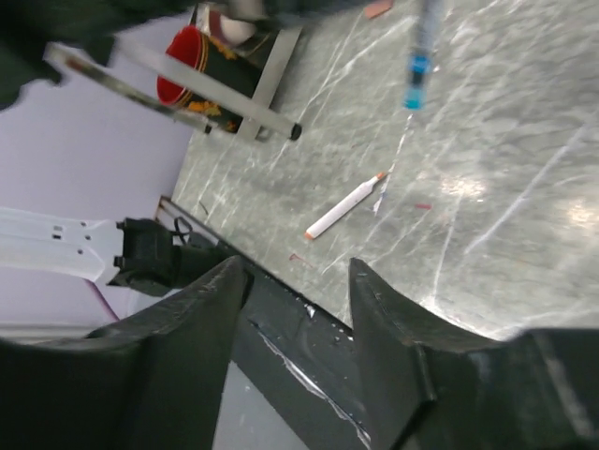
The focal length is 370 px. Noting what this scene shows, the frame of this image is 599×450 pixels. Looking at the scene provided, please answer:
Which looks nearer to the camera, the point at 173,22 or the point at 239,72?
the point at 239,72

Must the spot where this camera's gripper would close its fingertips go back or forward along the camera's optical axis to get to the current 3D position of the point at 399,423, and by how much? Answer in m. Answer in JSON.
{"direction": "back", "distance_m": 0.077}

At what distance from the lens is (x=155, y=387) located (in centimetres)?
7.1

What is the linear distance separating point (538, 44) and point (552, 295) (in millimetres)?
188

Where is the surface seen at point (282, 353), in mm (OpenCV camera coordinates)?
(-27, 144, 406)

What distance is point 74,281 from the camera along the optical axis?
0.708m

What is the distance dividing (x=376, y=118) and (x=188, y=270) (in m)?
0.309

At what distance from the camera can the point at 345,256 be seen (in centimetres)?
37.4

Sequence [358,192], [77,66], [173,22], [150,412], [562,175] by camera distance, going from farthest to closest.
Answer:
1. [173,22]
2. [77,66]
3. [358,192]
4. [562,175]
5. [150,412]

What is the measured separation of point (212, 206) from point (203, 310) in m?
0.523

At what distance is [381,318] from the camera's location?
89mm

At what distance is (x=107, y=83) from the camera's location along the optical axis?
532mm

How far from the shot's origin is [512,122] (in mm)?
279

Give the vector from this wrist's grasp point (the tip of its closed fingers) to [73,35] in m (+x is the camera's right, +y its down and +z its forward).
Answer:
(-0.113, -0.114, 0.035)

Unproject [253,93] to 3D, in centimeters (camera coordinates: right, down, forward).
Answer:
(-7.1, -17.4, 49.0)

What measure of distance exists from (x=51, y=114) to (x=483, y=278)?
0.703 metres

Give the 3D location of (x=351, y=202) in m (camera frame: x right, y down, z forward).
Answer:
(0.045, -0.022, 0.375)

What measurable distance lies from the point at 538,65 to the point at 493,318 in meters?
0.191

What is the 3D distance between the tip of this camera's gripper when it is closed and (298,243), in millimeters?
282

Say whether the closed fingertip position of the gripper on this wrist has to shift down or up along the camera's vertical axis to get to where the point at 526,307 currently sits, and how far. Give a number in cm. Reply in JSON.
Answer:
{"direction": "down", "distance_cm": 3.9}

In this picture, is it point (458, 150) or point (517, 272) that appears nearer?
point (517, 272)

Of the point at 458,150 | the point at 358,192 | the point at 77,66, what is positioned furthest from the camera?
the point at 77,66

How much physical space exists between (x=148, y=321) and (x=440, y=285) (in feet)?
0.841

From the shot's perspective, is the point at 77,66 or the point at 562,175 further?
the point at 77,66

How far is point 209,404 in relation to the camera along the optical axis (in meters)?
0.108

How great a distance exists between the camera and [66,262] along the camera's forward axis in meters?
0.388

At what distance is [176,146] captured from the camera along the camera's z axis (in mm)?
753
